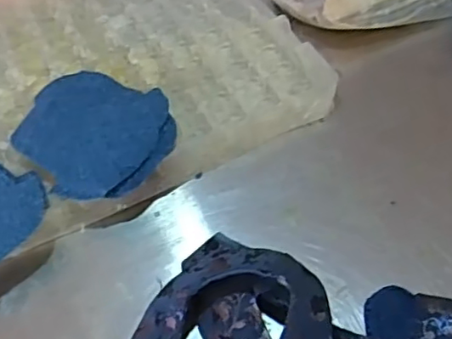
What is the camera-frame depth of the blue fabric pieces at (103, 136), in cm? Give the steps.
Edges: (10, 137), (176, 137)
Physical size parallel to the image plane ≈ 16.8 cm
Size in pixels = 176 − 10 = 166 px
Focal length ≈ 590 px
Distance from the camera = focal length × physical size ÷ size in pixels = 590 × 16.8 ÷ 166 = 59.7 cm
